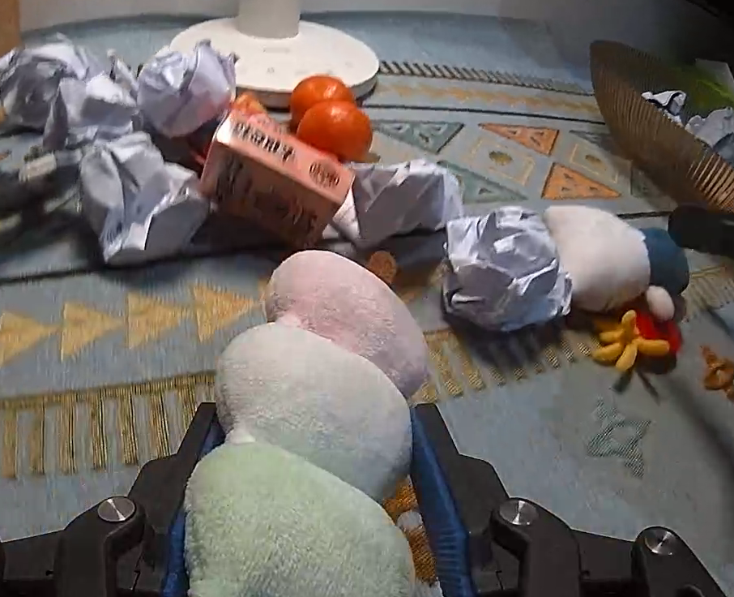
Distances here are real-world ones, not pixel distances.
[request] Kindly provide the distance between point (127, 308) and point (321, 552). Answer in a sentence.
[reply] The distance is about 134 mm.
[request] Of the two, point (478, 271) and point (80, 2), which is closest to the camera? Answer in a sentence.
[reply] That's point (478, 271).
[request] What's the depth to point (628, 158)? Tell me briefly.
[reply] About 382 mm from the camera.
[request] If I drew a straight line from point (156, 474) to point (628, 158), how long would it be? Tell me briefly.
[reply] Around 430 mm, point to point.
